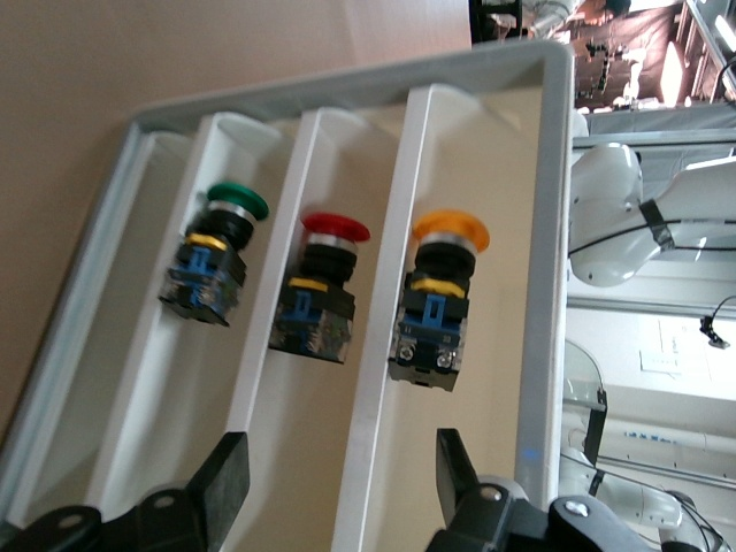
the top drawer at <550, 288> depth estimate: 0.166 m
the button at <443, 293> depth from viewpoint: 0.193 m
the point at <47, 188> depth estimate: 0.268 m
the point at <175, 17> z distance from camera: 0.343 m
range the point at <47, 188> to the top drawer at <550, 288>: 0.288 m
